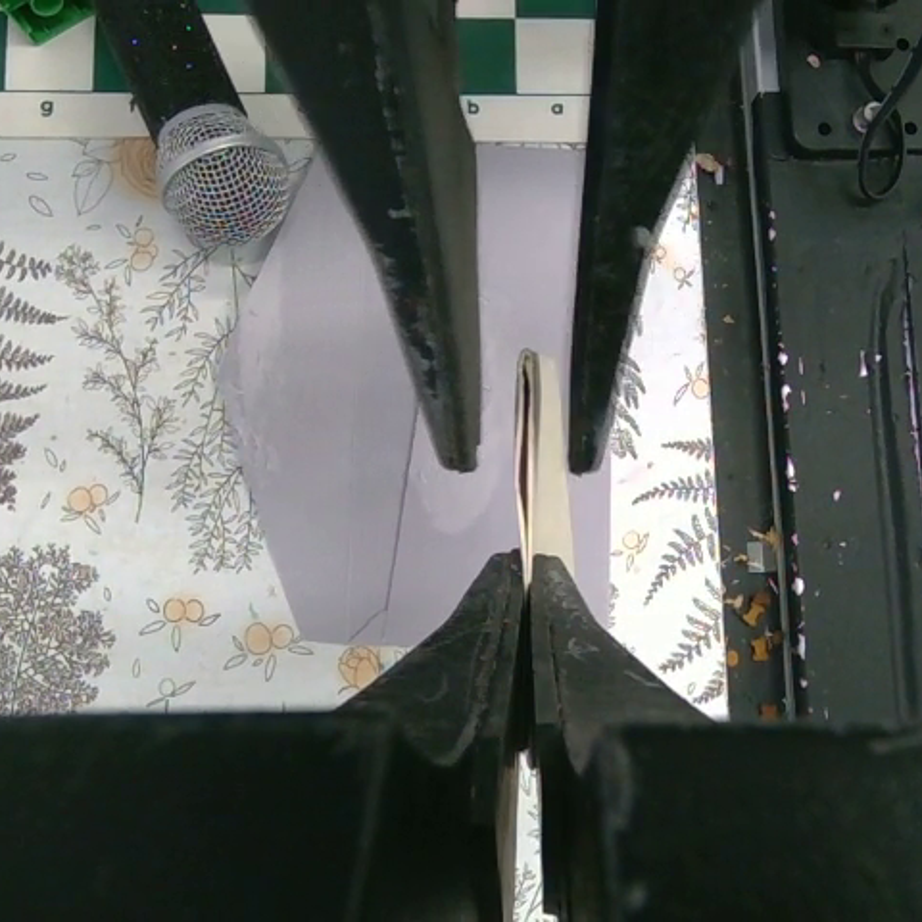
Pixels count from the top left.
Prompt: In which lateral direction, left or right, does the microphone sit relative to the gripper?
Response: Left.

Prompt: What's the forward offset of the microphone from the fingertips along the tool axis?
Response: 20.7 centimetres.

